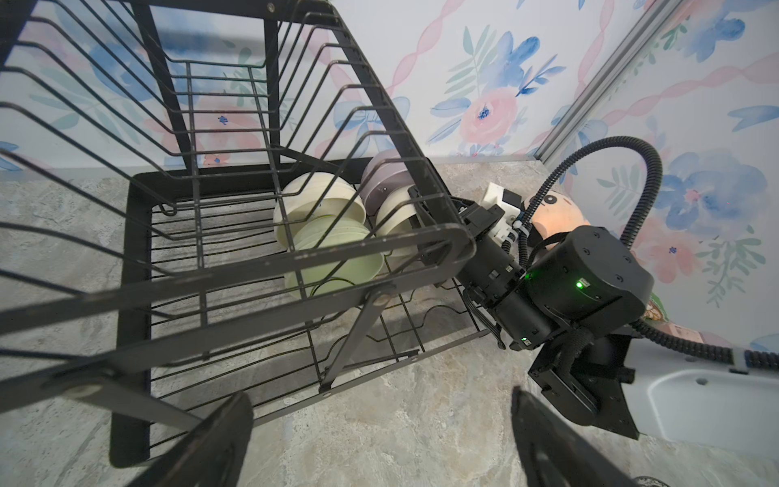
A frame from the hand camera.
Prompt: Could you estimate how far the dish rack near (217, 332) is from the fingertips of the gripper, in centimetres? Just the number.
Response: 6.1

